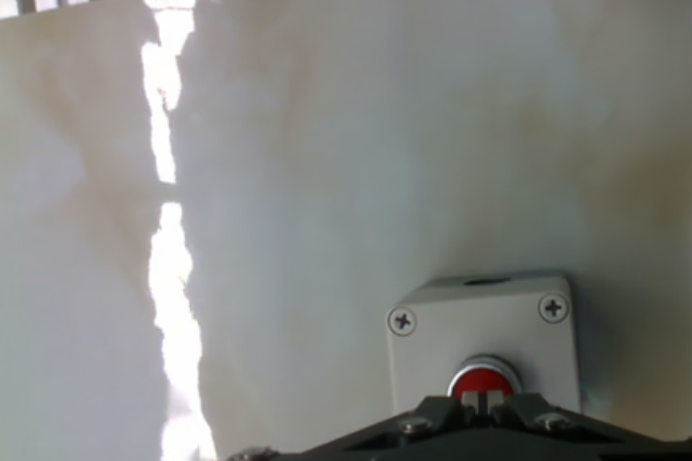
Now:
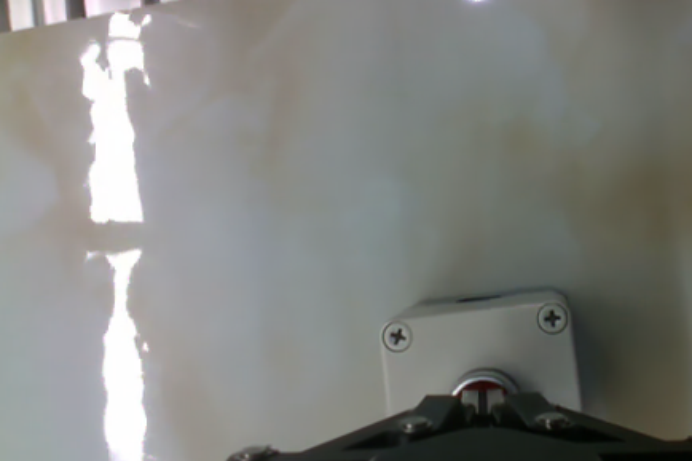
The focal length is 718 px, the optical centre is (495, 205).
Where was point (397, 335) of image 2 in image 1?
[402, 320]
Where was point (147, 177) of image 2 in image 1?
[168, 156]
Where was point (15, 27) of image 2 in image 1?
[39, 8]
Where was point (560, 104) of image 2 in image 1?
[572, 87]
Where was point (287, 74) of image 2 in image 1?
[302, 54]
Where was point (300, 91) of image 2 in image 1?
[315, 72]
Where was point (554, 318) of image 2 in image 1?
[555, 307]
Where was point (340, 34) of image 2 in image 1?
[354, 14]
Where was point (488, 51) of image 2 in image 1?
[501, 33]
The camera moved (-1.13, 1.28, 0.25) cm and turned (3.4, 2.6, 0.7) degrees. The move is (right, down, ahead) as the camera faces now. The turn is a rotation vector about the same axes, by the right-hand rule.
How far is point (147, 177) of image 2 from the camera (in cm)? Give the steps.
In image 1: (168, 156)
Lens distortion: small
With the camera's turn undone = (168, 156) rotated by (-3.4, -2.6, -0.7) degrees = (128, 202)
Disparity in y = 202 − 177 = 25 px
Pixels from centre = 202 − 205 = -3 px
Depth = (focal length × move down − pixels from centre × move ahead) ÷ disparity = (718 × 1.28 − (-3) × 0.25) ÷ 25 = (919.04 − (-0.75)) ÷ 25 = 919.79 ÷ 25 = 36.8 cm
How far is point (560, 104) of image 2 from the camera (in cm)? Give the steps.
In image 1: (572, 87)
Lens distortion: small
With the camera's turn undone = (572, 87) rotated by (-3.4, -2.6, -0.7) degrees = (538, 130)
Disparity in y = 130 − 104 = 26 px
Pixels from centre = 130 − 205 = -75 px
Depth = (focal length × move down − pixels from centre × move ahead) ÷ disparity = (718 × 1.28 − (-75) × 0.25) ÷ 26 = (919.04 − (-18.75)) ÷ 26 = 937.79 ÷ 26 = 36.1 cm
